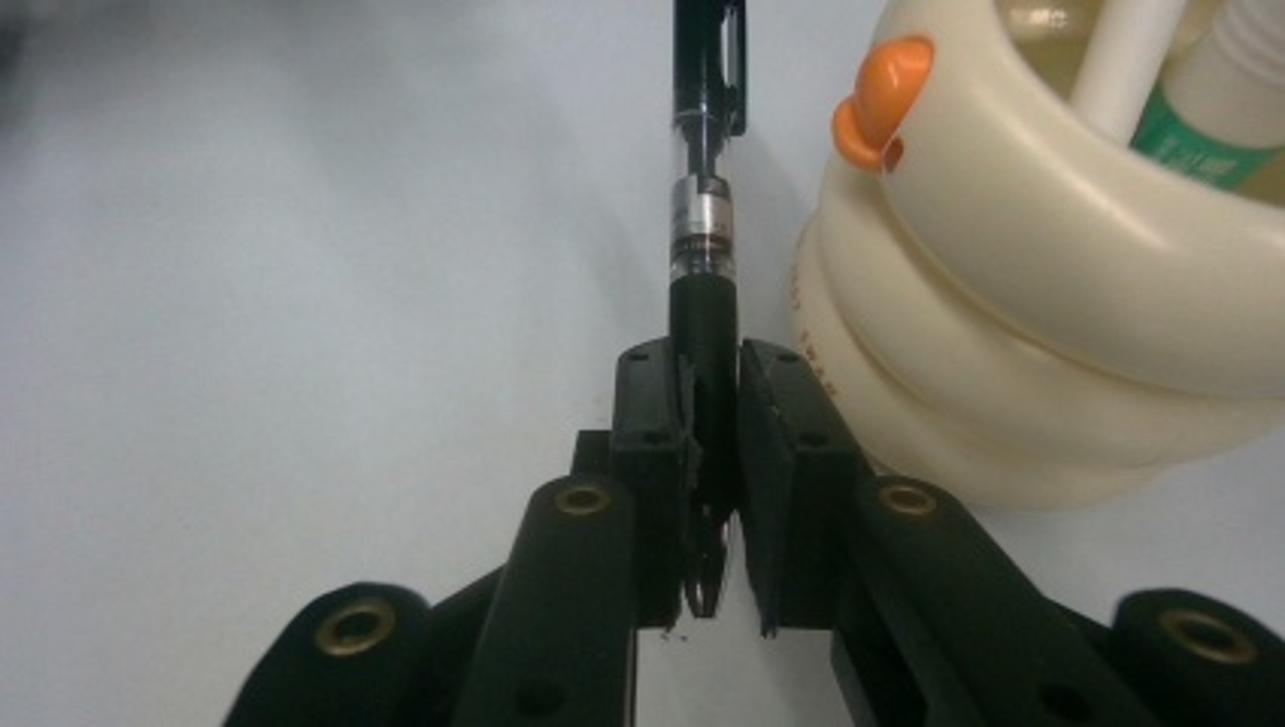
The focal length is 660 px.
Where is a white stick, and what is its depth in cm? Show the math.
Location: (1119, 59)
Opposite edges: (1090, 46), (1157, 74)
Size in the image = √((1157 − 1090)² + (74 − 46)²) = 73 px
Real size ≈ 1.2 cm
Depth = focal length × real size / size in the image = 660 × 1.2 / 73 = 10.8 cm
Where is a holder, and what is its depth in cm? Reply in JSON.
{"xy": [1062, 304], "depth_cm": 9.3}
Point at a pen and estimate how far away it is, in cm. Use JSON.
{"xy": [704, 183], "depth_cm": 12.6}
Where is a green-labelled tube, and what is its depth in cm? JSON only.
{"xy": [1228, 104], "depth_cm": 11.7}
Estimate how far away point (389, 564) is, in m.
0.156
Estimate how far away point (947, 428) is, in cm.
13.4
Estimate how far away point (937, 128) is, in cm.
9.9
